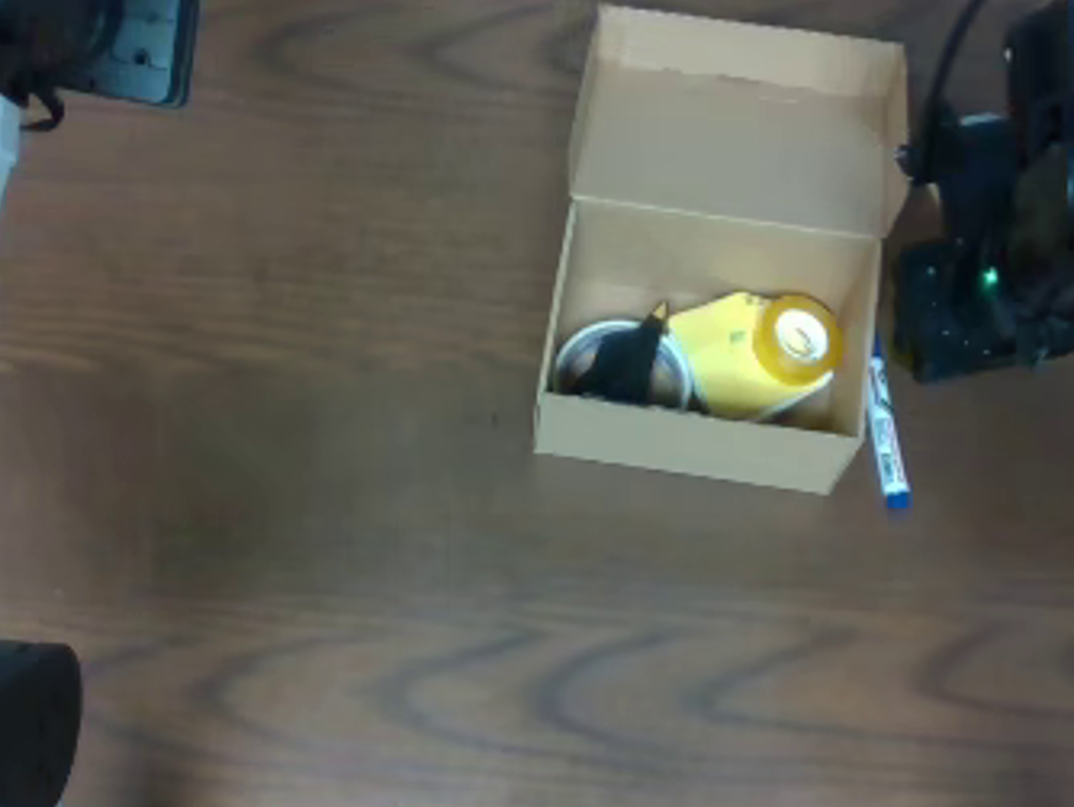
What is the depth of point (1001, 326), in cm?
70.5
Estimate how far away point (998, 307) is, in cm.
69.4
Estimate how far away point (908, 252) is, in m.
0.728
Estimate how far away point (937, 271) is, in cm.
72.8
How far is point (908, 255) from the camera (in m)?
0.728
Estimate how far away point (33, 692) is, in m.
0.489
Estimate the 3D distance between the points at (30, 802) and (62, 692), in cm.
4.1
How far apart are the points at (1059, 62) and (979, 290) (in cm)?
11.4
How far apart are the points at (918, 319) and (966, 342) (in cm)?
2.7
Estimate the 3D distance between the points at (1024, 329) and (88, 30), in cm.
44.0
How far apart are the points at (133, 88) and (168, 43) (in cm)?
2.3
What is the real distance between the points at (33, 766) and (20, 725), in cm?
2.4
